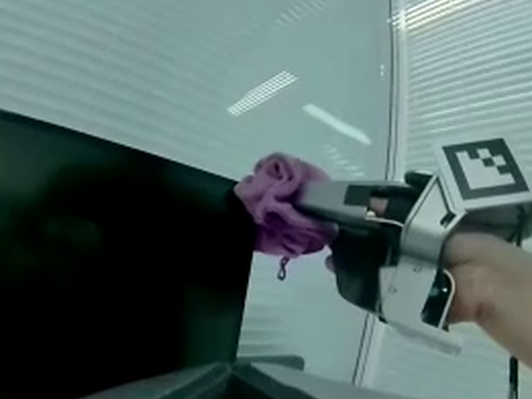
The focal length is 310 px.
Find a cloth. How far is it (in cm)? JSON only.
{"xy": [280, 204], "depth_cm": 26.5}
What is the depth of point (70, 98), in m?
0.352
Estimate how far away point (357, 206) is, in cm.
23.0
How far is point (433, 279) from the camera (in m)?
0.188
